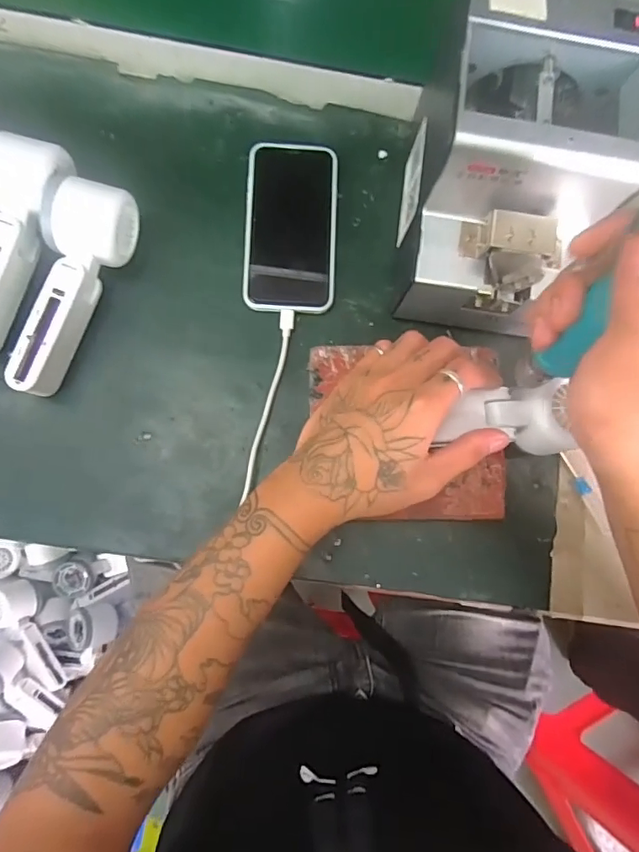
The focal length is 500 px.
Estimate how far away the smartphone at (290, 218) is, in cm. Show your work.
Opposite edges: (295, 144), (287, 310)
Real span across the view ≈ 14.0 cm
Apparent span = √((295 − 287)² + (310 − 144)²) = 166 px
Depth = focal length × real span / apparent span = 500 × 14.0 / 166 = 42.2 cm
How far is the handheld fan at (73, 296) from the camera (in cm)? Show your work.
Opposite edges: (105, 184), (44, 398)
Real span across the view ≈ 16.7 cm
Apparent span = √((105 − 44)² + (398 − 184)²) = 223 px
Depth = focal length × real span / apparent span = 500 × 16.7 / 223 = 37.4 cm
